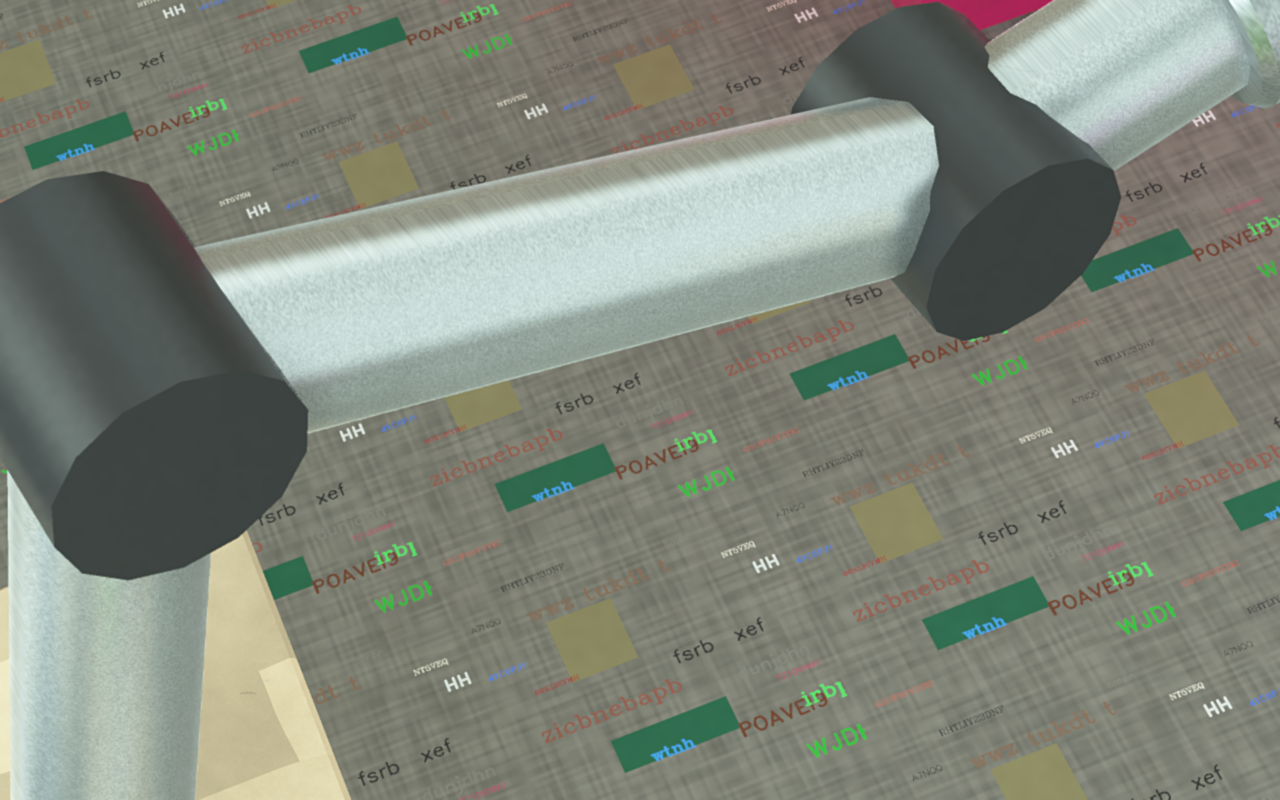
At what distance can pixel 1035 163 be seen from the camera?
690 mm

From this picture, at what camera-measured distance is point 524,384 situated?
1.995 meters

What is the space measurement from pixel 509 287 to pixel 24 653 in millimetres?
127

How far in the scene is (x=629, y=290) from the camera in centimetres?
64.8

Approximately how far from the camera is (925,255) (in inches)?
27.39

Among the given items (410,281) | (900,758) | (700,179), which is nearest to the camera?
(410,281)

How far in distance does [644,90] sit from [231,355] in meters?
1.571

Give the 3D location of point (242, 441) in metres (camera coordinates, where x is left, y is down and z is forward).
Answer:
(0.076, 0.008, 0.589)

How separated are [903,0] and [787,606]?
47.7 centimetres

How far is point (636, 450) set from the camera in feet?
6.422

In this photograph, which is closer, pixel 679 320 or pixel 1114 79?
pixel 679 320

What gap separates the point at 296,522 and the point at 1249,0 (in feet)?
4.281

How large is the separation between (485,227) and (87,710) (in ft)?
0.431

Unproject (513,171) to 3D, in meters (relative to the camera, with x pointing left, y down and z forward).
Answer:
(0.086, -0.155, 2.100)

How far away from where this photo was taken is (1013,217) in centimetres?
69.6

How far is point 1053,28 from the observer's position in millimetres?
713

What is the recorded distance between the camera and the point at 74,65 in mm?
2190

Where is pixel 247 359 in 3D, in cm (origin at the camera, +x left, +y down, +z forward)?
(7.4, -0.8, 58.0)

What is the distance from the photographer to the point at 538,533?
1927 millimetres

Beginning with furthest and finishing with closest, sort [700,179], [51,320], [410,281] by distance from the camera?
[700,179] → [410,281] → [51,320]

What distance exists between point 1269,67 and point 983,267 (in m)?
0.082

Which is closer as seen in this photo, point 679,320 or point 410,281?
point 410,281

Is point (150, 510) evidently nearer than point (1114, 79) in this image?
Yes
